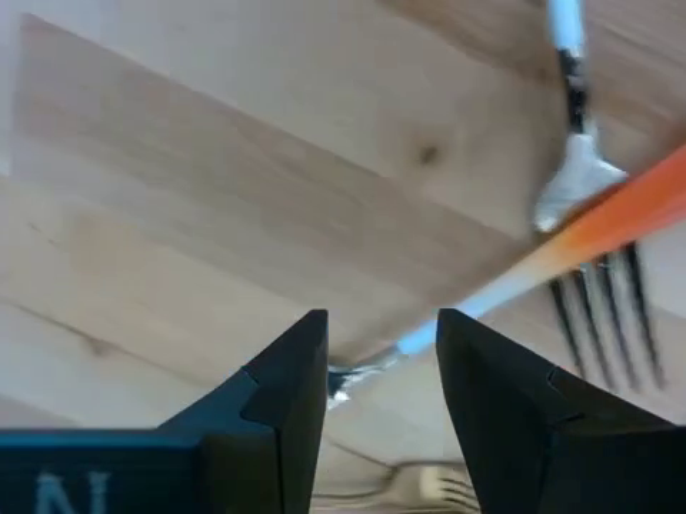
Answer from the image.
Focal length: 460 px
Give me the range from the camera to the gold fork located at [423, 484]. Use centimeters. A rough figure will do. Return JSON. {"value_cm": 17}
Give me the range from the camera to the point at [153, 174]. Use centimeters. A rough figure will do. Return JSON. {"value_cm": 12}
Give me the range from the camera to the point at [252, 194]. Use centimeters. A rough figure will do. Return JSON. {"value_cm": 12}
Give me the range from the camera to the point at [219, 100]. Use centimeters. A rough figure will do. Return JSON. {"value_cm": 11}
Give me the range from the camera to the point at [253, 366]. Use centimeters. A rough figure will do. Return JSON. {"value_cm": 8}
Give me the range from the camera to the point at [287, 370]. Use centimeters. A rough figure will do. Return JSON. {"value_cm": 7}
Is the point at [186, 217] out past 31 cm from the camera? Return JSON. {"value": false}
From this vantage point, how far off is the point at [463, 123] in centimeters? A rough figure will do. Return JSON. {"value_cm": 10}
